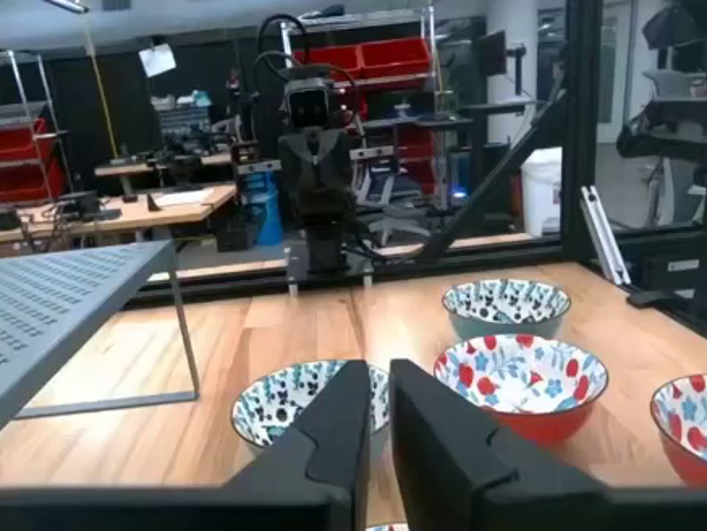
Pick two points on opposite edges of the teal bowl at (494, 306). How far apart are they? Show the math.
Physical span ≈ 11.2 cm
Edges: (447, 309), (570, 307)
Apparent span = √((570 − 447)² + (309 − 307)²) = 123 px
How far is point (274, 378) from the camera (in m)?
0.41
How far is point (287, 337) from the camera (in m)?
0.62
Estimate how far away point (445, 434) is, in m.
0.07
